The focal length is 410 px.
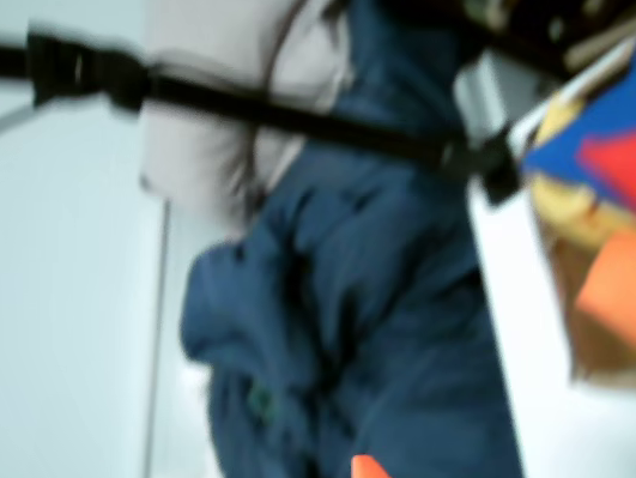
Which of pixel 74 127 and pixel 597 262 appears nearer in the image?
pixel 597 262

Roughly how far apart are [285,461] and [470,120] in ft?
1.974

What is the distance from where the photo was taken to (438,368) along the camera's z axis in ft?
1.460

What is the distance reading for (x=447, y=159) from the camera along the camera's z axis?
31.3 centimetres

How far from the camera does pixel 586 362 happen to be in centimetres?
20.3

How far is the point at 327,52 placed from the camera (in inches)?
28.39

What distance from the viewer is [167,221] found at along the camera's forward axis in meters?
1.131

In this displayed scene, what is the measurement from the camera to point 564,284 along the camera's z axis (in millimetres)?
219

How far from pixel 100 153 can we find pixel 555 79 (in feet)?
3.477

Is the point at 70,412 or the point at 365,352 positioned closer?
the point at 365,352

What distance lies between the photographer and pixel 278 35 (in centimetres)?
73.9

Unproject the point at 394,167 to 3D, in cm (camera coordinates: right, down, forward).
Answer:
(10.9, -10.2, 59.3)

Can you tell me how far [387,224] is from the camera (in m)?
0.511

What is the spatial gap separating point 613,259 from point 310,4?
0.676 m

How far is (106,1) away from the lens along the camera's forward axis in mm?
1074

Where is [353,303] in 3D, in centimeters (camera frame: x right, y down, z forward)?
(4.6, 8.3, 52.9)

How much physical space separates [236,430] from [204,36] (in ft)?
2.561

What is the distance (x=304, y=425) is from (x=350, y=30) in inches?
25.13

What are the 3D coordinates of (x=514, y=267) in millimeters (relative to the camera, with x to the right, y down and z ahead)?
(152, 22, 318)

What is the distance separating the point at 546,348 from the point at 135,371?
106.8 cm

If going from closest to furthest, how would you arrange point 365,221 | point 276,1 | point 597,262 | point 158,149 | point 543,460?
point 597,262, point 543,460, point 365,221, point 276,1, point 158,149

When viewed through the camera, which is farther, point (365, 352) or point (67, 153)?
point (67, 153)

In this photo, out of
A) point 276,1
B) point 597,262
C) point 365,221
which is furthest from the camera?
point 276,1
